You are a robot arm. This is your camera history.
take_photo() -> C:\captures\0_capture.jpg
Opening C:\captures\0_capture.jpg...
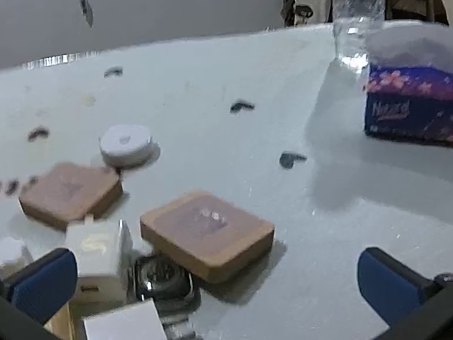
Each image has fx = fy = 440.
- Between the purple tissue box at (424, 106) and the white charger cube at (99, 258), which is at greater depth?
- The purple tissue box
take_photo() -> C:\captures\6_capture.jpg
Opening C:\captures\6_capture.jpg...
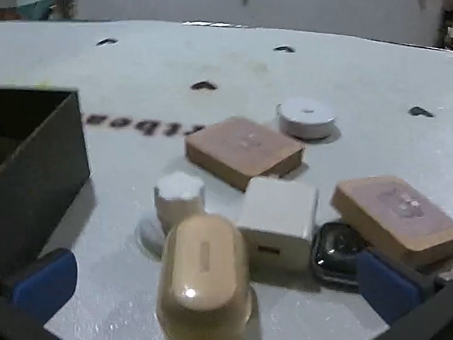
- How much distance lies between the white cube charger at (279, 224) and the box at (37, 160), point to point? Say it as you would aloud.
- One hundred thirty-eight millimetres
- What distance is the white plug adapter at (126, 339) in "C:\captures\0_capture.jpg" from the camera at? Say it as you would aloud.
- Two hundred three millimetres
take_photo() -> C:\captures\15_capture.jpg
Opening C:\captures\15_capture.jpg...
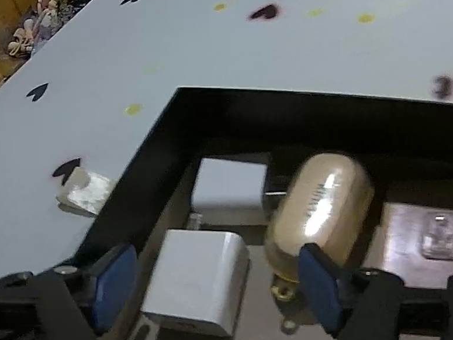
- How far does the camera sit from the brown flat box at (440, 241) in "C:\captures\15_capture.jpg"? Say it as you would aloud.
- One hundred eighty-eight millimetres
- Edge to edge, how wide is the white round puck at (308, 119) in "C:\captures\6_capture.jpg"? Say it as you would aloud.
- Forty-nine millimetres
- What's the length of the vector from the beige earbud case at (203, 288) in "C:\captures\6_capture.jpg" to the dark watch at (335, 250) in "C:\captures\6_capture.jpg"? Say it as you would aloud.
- Eighty-nine millimetres
